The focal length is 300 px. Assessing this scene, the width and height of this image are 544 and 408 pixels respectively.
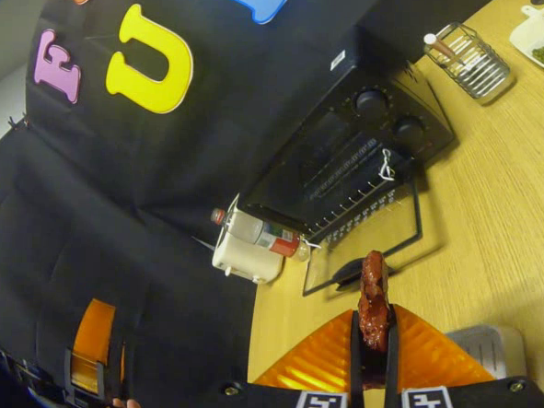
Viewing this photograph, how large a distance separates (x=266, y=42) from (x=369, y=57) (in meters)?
0.392

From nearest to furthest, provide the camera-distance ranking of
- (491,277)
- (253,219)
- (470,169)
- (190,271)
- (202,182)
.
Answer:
(491,277)
(470,169)
(253,219)
(202,182)
(190,271)

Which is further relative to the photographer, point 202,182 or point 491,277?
point 202,182

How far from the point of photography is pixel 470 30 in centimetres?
25.8

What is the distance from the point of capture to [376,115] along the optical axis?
1.008ft

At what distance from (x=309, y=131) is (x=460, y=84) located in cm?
21.1

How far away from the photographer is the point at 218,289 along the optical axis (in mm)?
1318

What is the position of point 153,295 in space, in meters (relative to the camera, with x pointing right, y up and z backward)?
(-0.613, -0.489, -1.313)

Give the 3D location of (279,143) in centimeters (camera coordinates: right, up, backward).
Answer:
(0.8, 9.5, -40.9)

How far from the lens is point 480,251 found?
23.3cm

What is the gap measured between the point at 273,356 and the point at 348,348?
559mm

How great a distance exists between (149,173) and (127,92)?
13.47 inches

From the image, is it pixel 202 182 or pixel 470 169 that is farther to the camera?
pixel 202 182

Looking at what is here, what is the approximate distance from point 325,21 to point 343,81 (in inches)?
14.57

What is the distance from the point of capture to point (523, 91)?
239 millimetres

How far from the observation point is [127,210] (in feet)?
3.747

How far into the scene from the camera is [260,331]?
695mm

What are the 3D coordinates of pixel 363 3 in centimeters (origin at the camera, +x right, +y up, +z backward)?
(14.7, 46.8, -45.9)

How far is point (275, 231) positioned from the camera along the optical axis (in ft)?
1.945

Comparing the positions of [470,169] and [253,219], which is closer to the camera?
[470,169]

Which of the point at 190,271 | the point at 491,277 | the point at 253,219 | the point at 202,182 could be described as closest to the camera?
the point at 491,277

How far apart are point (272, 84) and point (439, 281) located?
629 millimetres

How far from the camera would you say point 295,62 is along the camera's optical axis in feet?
2.052
